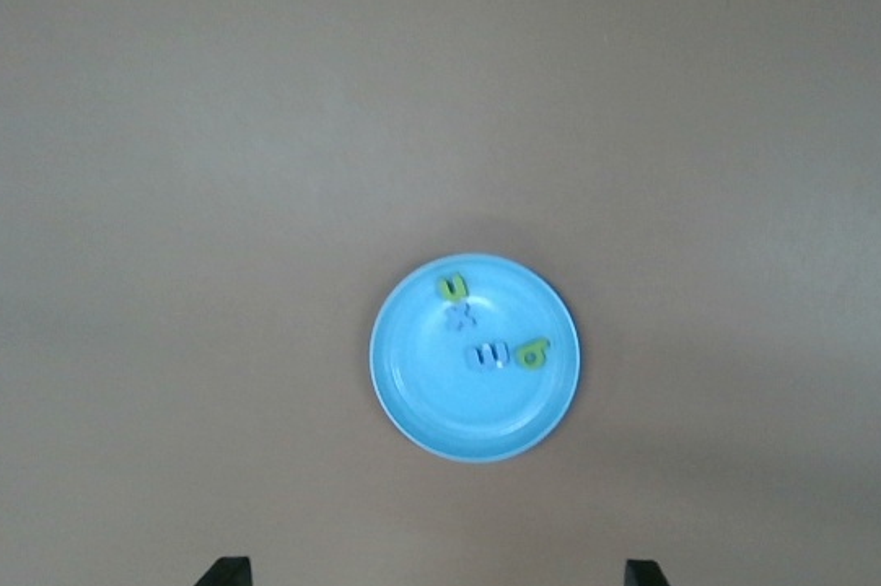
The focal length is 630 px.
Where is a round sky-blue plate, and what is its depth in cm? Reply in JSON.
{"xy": [440, 415], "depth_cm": 62.9}
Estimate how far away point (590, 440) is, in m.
0.63
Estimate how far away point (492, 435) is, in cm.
62.4
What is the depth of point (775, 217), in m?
0.58
